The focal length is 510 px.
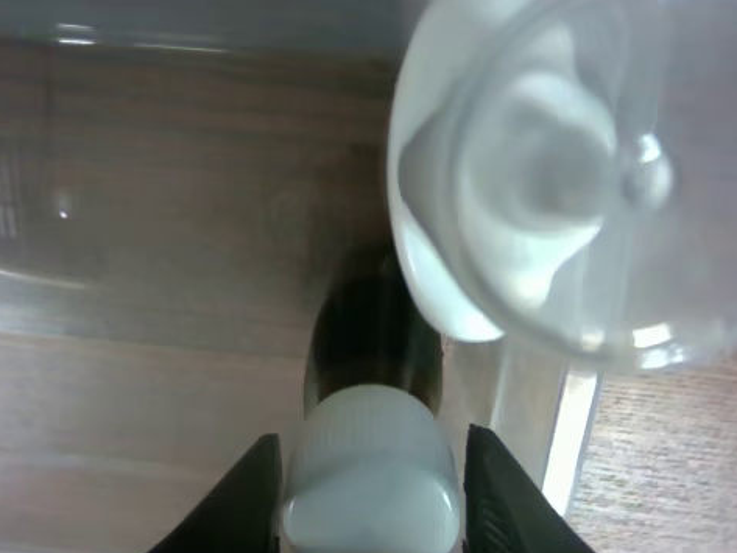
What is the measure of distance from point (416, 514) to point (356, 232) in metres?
0.123

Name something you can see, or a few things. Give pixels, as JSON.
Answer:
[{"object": "clear plastic rectangular container", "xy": [16, 183]}]

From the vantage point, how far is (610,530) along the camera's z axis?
212 mm

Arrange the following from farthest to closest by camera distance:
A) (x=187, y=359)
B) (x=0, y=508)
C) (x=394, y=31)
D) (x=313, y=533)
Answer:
(x=0, y=508) > (x=187, y=359) > (x=394, y=31) > (x=313, y=533)

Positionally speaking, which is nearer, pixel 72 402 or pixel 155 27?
pixel 155 27

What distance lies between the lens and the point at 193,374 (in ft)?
0.666

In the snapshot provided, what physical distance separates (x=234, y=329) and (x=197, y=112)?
0.270ft

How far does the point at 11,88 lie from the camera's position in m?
0.179

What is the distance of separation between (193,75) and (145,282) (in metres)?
0.080

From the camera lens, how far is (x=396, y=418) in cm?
8.5

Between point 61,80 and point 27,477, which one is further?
point 27,477

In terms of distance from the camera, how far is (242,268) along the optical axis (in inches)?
7.56

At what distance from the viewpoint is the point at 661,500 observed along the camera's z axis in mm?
208

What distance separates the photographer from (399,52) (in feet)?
0.562

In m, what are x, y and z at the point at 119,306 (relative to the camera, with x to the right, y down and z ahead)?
(-0.099, 0.012, 0.197)

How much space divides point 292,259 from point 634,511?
0.570 feet

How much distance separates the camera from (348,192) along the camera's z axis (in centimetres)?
18.4

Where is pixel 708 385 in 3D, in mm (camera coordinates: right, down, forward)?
(130, 42, 195)
